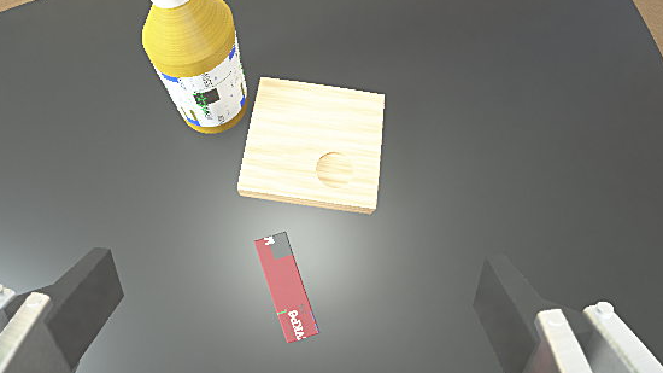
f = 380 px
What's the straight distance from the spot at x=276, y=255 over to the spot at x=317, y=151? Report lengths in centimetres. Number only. 9.4
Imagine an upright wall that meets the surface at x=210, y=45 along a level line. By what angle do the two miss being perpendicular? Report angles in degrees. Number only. 60
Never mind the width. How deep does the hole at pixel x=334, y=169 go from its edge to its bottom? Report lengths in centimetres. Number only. 0.5
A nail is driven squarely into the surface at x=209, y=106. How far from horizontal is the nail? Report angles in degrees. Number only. 0
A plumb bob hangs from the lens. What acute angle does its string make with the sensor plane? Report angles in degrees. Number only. 74
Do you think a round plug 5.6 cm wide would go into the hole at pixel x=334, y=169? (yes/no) No.
